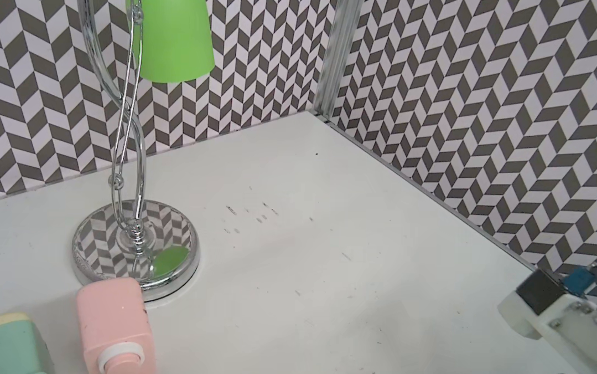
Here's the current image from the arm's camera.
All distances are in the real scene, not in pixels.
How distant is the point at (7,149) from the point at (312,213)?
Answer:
41.9 cm
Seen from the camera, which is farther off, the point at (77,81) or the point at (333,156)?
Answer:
The point at (333,156)
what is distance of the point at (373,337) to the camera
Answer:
41.9 cm
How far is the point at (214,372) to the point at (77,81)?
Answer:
37.8 cm
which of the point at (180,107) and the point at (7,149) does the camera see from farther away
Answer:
The point at (180,107)
